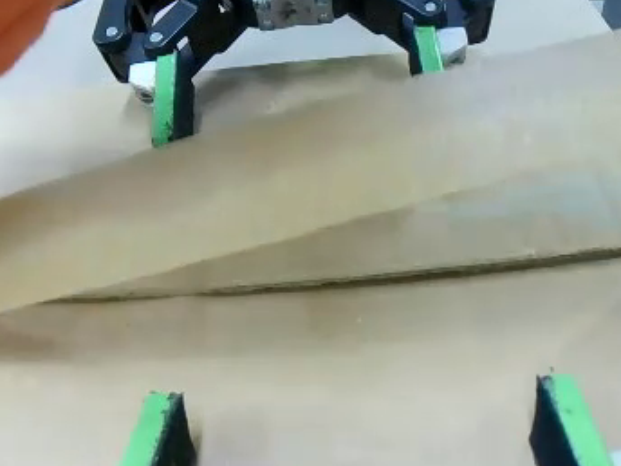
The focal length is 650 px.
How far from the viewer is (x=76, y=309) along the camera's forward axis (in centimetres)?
19.9

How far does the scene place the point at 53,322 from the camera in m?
0.196

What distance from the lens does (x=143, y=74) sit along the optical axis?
0.229 meters

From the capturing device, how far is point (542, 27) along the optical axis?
479mm

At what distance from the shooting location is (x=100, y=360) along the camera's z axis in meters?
0.185
